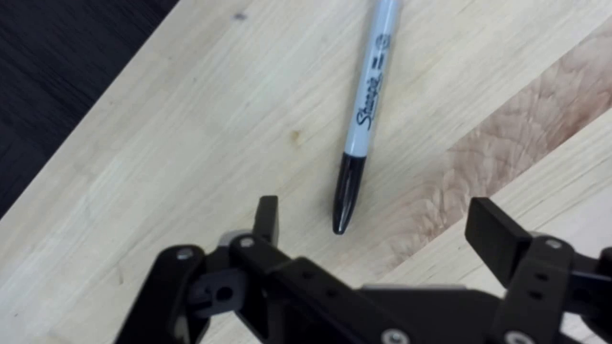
Looking at this photo, is the marker seen at (x=364, y=110) or pixel (x=230, y=200) farther from where the picture was taken? Answer in JSON. Answer: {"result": "pixel (x=230, y=200)"}
Which object has the greater depth, pixel (x=92, y=97) or pixel (x=315, y=166)? Answer in JSON. Answer: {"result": "pixel (x=92, y=97)"}
Depth to pixel (x=461, y=301), please. Measure in centimeters. No need to be exact. Answer in JSON. Answer: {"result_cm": 9}
Order pixel (x=175, y=316) and pixel (x=152, y=14) by distance to the camera: which is closest? Answer in JSON. Answer: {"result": "pixel (x=175, y=316)"}
